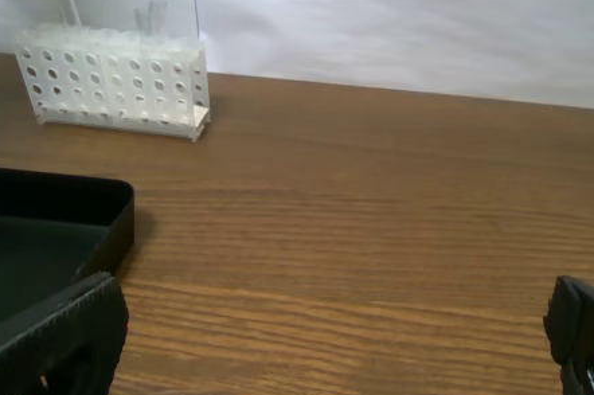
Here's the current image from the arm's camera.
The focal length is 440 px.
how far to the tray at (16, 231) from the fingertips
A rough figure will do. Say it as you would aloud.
Three hundred forty millimetres.
